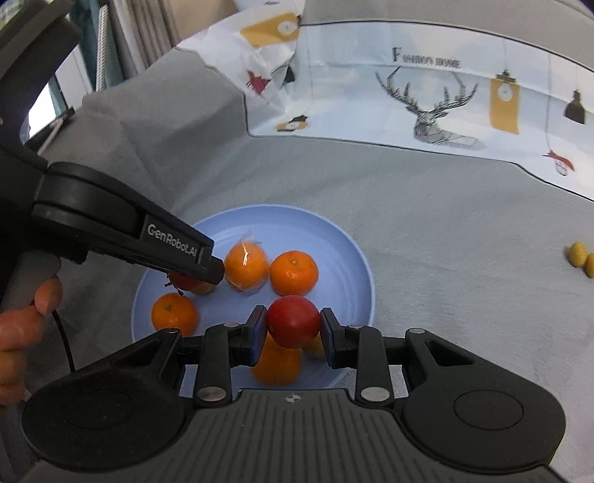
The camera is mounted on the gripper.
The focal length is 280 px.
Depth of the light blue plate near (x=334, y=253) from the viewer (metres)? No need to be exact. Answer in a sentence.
From the viewpoint of this photo, the light blue plate near (x=334, y=253) is 0.23 m away.
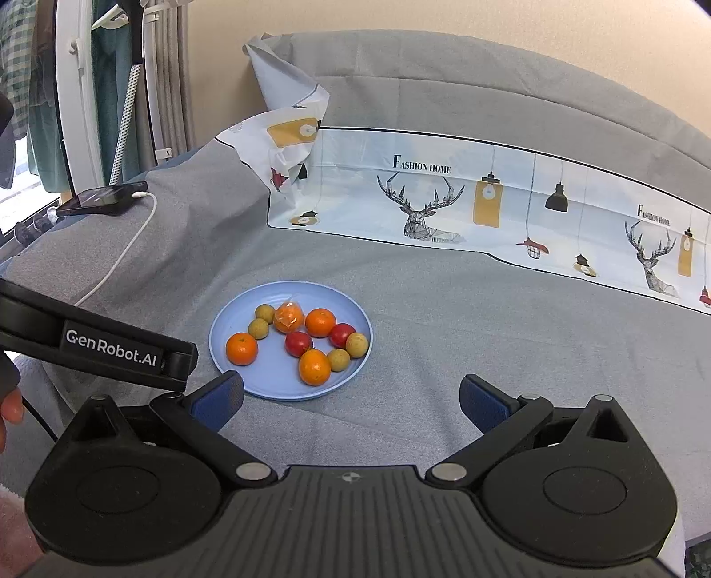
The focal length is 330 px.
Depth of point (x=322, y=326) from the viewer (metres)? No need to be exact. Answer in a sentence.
From the viewpoint of this photo, point (x=322, y=326) is 0.41 m away.
